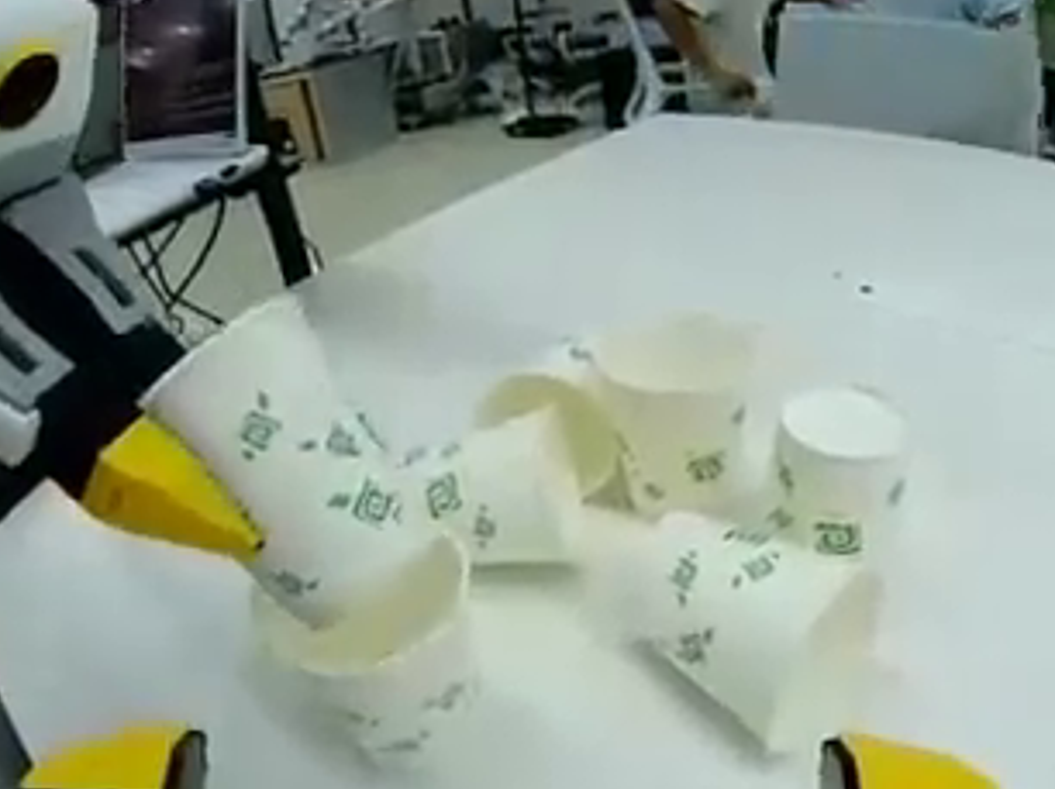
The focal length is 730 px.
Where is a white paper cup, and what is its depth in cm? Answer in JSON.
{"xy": [560, 384], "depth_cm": 34.8}
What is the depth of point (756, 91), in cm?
186.9
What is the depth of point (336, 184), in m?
4.073
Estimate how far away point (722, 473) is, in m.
0.334
